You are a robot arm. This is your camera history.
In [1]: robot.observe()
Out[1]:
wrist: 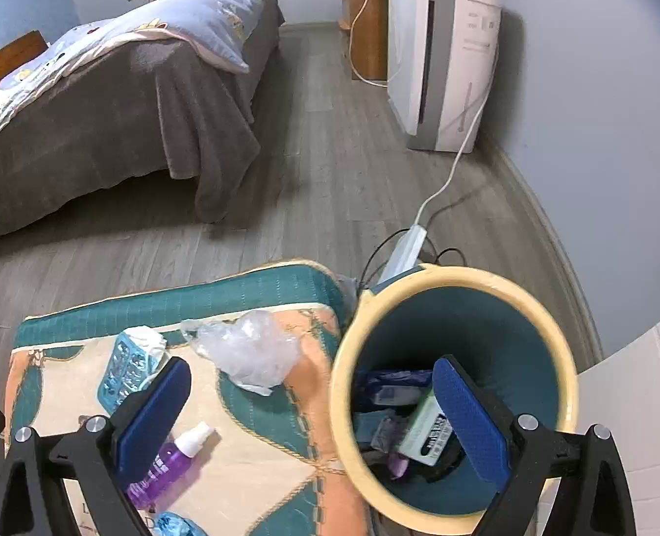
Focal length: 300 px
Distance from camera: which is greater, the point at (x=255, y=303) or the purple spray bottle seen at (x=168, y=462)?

point at (x=255, y=303)

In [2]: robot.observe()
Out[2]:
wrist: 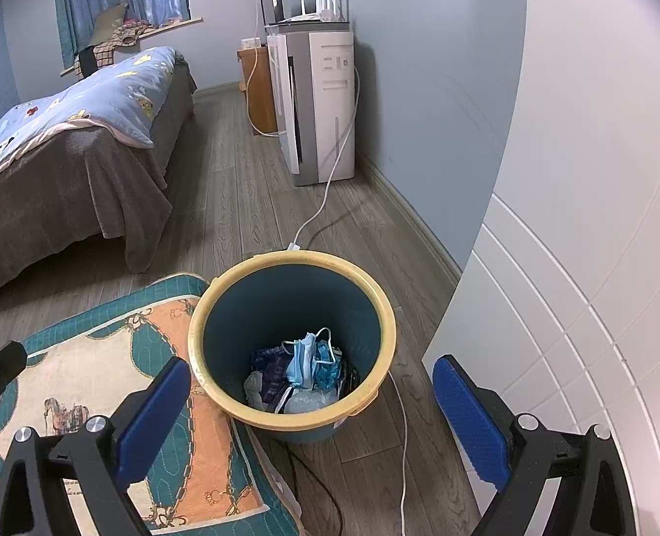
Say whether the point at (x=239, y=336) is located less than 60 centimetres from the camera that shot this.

Yes.

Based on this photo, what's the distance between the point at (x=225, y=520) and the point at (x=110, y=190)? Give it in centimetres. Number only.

80.2

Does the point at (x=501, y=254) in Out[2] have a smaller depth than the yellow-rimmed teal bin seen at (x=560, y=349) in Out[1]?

No.

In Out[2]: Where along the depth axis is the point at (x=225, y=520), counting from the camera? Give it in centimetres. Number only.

21.0

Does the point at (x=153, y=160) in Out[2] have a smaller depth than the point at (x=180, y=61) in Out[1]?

No.

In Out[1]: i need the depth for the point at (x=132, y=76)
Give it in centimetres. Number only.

43.5

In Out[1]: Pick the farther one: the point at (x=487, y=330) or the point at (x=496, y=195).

point at (x=496, y=195)

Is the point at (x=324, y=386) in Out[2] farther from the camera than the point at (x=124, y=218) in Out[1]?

No.

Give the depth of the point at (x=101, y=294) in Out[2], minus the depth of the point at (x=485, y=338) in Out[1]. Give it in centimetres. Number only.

39.8

